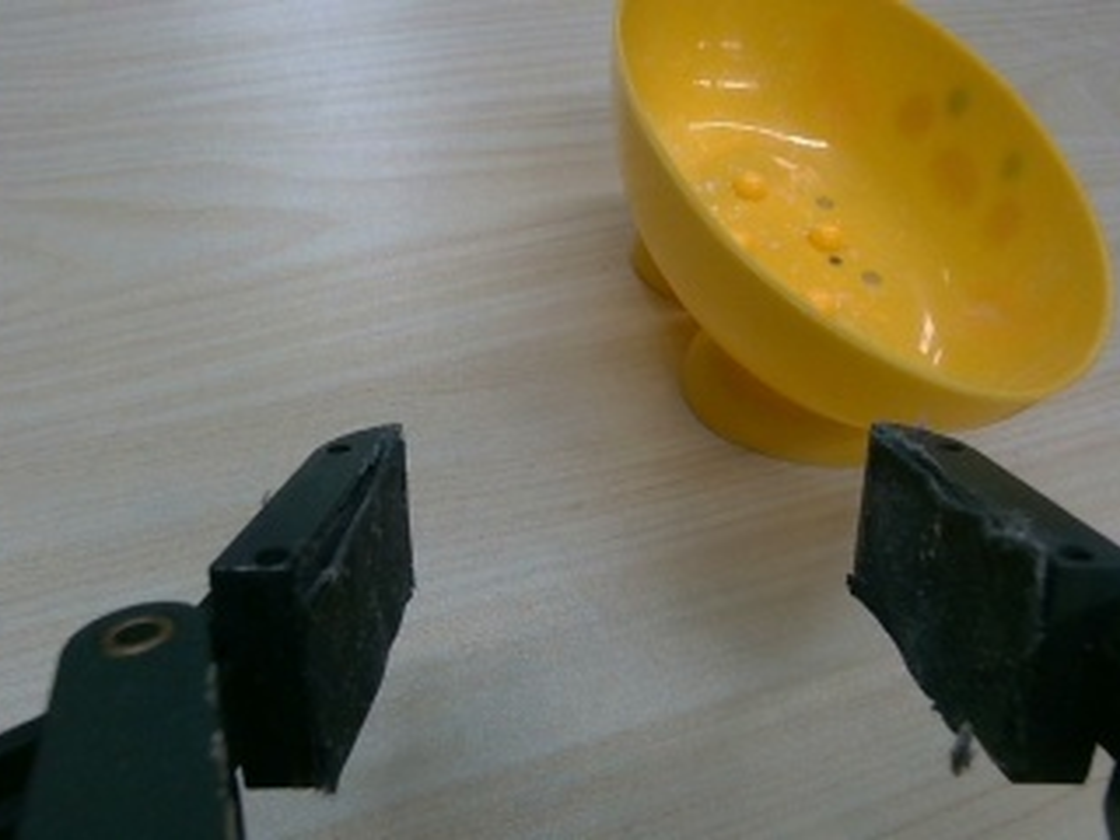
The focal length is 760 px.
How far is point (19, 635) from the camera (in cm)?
12.4
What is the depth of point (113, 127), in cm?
19.6
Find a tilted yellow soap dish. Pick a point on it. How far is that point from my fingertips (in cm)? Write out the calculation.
Where the fingertips would meet: at (642, 470), depth ≈ 11.4 cm
Tilted yellow soap dish: at (866, 211), depth ≈ 16.7 cm
Ahead = object depth − fingertip depth = 16.7 − 11.4 = 5.3 cm
Right of the fingertips ≈ 5.4 cm
Down from the fingertips ≈ -5.3 cm
Straight-line distance = √(ahead² + right² + down²) = √(5.3² + 5.4² + (-5.3)²) = 9.2 cm
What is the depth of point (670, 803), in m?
0.122
